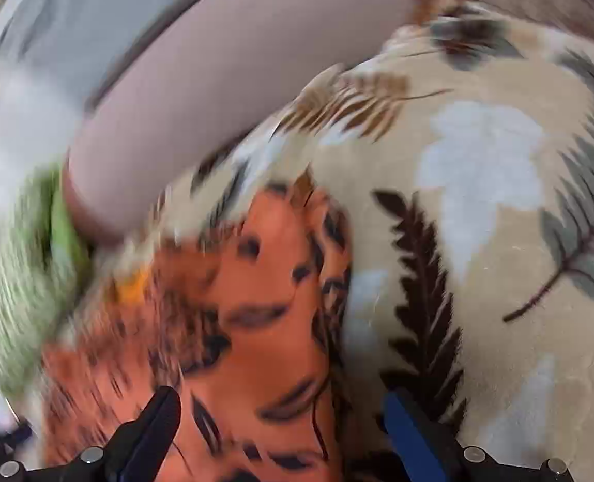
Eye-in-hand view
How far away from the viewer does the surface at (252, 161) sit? 31.6 centimetres.
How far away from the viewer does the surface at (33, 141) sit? 60.2 centimetres.
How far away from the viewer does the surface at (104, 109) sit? 40.7 centimetres.
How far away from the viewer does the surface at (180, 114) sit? 39.5 centimetres.
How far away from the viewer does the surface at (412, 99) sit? 22.3 centimetres.
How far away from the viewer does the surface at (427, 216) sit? 16.3 centimetres.
